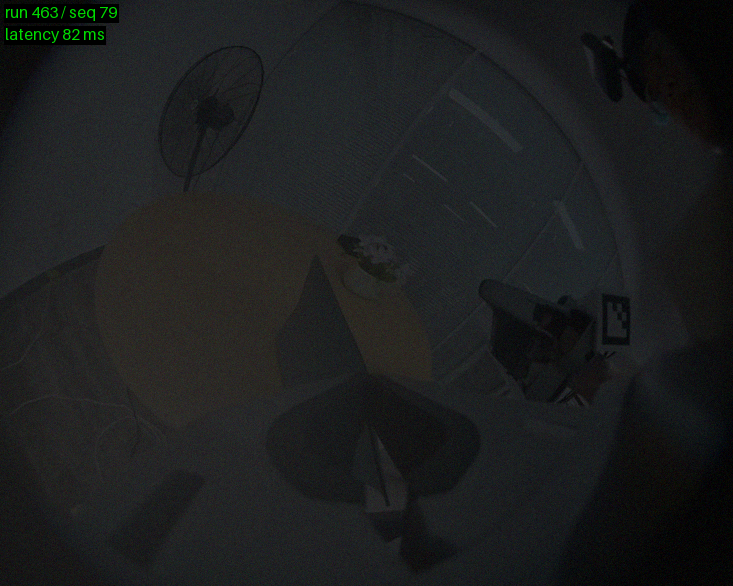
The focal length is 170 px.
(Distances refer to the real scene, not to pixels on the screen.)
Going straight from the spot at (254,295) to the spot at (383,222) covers 0.88m.
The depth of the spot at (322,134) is 0.82m.
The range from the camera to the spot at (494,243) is 0.98m.
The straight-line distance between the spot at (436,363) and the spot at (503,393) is 1.06m.
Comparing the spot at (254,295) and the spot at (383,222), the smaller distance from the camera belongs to the spot at (254,295).
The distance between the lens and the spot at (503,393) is 1.47m.
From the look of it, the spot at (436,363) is 1.42m from the camera.
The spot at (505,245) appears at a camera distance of 0.97m.
